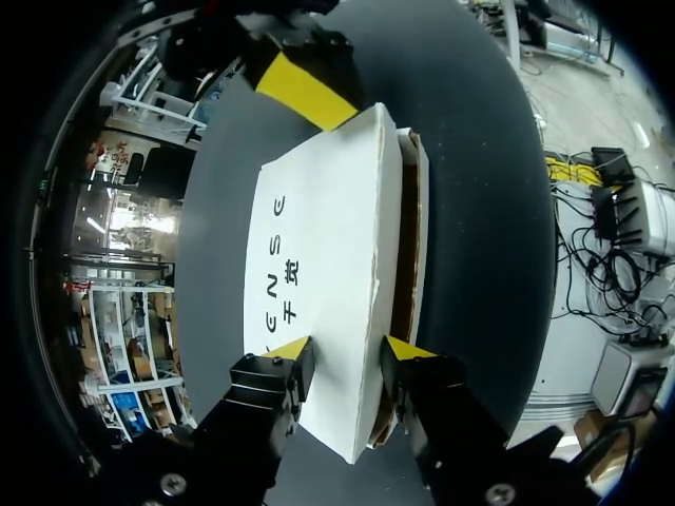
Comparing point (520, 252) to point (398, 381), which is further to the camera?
point (520, 252)

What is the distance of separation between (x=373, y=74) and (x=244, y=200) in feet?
0.763

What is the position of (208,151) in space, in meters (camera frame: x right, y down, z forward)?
(-0.338, -0.267, 0.416)

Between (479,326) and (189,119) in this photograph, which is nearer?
(479,326)

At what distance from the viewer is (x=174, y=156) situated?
1.269 meters

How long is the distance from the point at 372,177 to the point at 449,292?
0.290 ft

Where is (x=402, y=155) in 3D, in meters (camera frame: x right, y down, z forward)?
(0.035, -0.068, 0.129)

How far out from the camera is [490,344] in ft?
0.375

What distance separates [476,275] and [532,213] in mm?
58

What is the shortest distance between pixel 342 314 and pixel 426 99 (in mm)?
184

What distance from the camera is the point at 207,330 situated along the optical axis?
33.2cm

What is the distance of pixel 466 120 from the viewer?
0.420 feet

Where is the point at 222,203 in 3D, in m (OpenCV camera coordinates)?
(-0.209, -0.095, 0.321)

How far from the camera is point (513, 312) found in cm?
10.9

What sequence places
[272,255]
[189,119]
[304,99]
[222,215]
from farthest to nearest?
[189,119] → [222,215] → [272,255] → [304,99]

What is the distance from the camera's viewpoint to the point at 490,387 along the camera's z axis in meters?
0.109

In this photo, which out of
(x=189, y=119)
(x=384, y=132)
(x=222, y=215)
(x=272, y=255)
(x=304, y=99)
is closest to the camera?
(x=304, y=99)

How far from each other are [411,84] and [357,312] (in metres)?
0.203

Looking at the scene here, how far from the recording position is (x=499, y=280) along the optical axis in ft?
0.380

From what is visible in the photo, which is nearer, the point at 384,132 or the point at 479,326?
the point at 384,132

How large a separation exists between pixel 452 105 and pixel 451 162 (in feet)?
0.188

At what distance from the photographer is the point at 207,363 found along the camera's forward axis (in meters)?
0.341

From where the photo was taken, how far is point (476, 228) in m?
0.126
